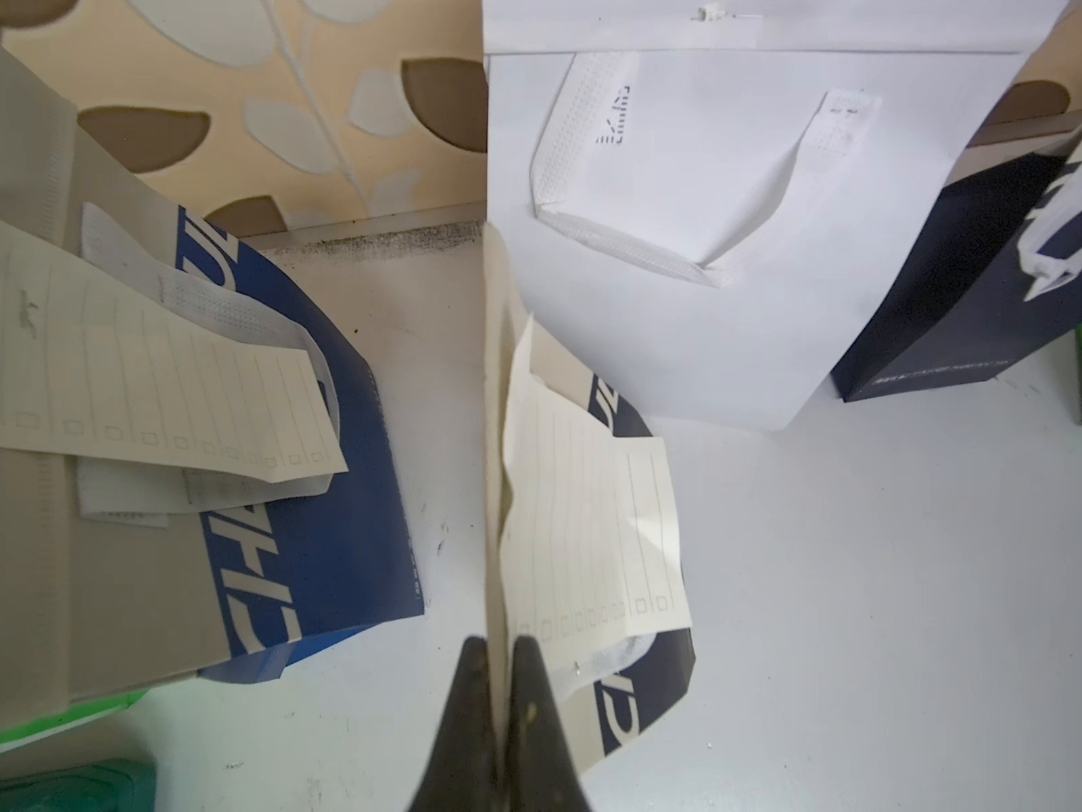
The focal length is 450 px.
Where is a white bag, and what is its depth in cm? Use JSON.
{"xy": [713, 190], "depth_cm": 23.4}
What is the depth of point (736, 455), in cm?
35.0
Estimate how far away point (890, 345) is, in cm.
30.9
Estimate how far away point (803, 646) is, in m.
0.309
